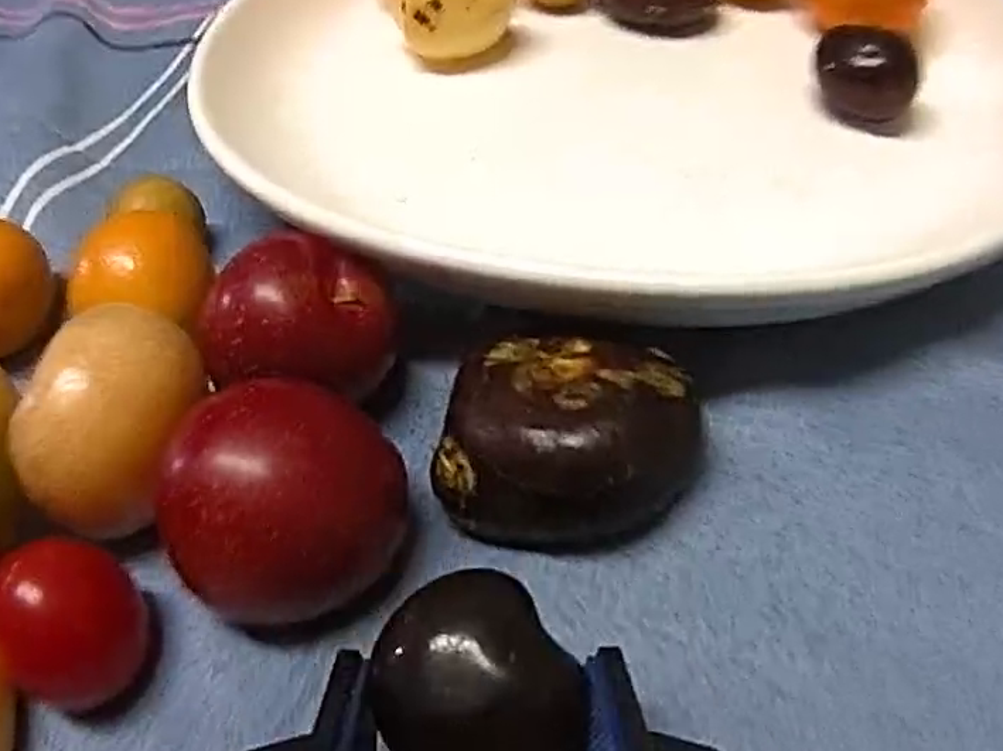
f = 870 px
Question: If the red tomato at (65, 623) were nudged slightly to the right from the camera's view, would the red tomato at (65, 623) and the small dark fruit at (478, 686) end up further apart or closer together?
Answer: Closer together.

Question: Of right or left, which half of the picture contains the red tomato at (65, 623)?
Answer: Left.

